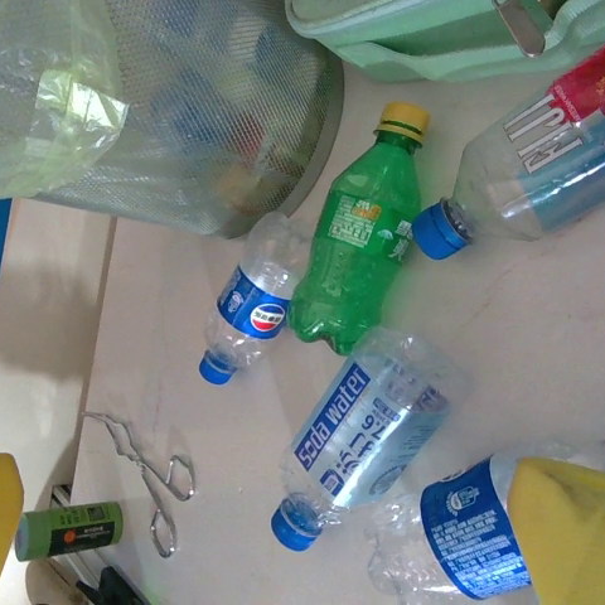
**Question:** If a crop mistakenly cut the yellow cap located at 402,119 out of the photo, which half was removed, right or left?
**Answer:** right

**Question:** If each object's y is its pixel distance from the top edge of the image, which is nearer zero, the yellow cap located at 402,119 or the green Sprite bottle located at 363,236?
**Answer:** the yellow cap

